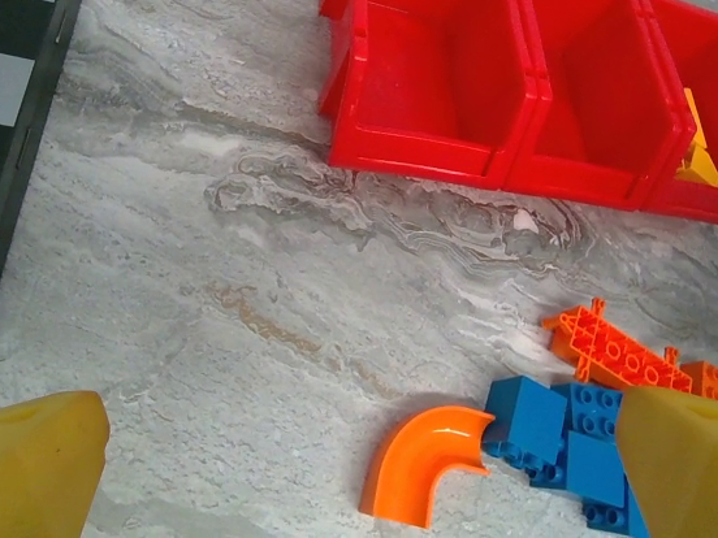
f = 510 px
After img = np.flipud(img), which side of the curved orange arch seen at [437, 441] is the blue lego seen at [587, 469] on, right or left?
right
Someone meant to say 'the left one' of the blue lego seen at [587, 469] and the curved orange arch seen at [437, 441], as the camera sees them, but said 'the right one' by mistake. Which did they intend, the curved orange arch seen at [437, 441] or the blue lego seen at [587, 469]?
the curved orange arch
If I tell the robot to shift its gripper leftward in the camera frame, will that help it reach the blue brick seen at [523, 434]?
no
In a left-right flipped copy of this image, is the gripper to the right or left of the blue brick seen at [523, 434]?
right
